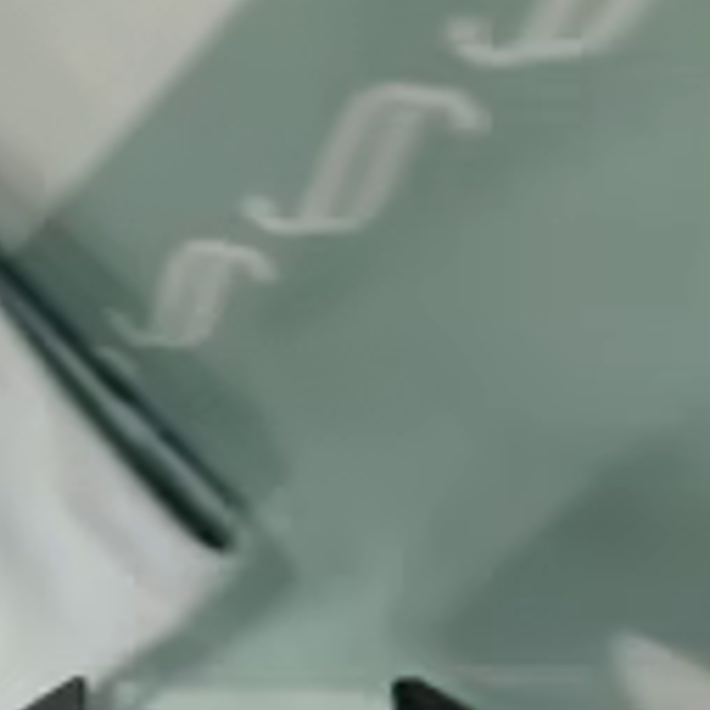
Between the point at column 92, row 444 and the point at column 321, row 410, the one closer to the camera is the point at column 321, row 410.
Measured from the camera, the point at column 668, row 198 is 12.9 cm away.
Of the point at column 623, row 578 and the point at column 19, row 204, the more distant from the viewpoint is the point at column 19, row 204.
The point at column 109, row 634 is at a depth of 23.2 cm.
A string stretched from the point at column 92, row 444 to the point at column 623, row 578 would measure 9.1 cm.
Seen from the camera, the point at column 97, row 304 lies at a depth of 18.7 cm.
